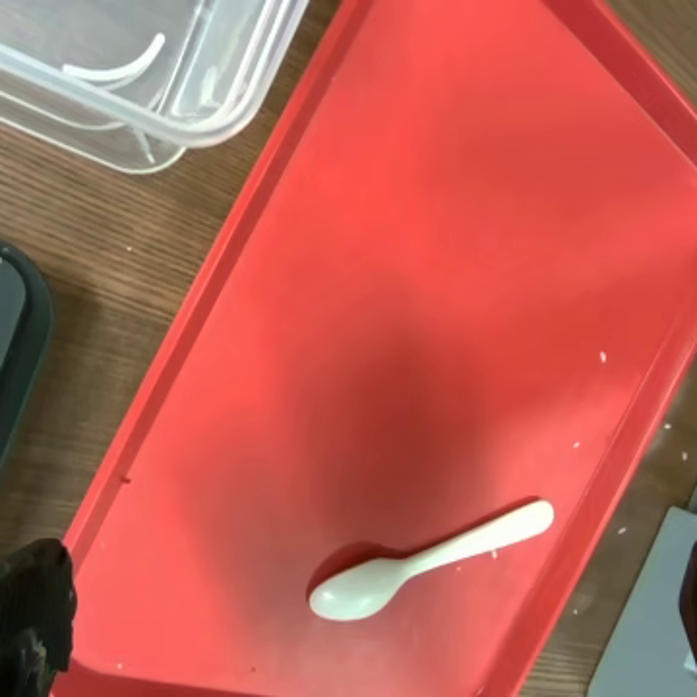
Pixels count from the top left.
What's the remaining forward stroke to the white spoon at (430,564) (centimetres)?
19.5 centimetres

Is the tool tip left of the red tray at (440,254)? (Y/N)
Y

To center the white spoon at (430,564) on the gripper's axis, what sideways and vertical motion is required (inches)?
1.1 inches right; 7.6 inches down

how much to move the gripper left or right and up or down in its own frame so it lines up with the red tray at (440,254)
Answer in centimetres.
2.9 centimetres right; 2.3 centimetres down

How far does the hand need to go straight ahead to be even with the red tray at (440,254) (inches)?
9.2 inches

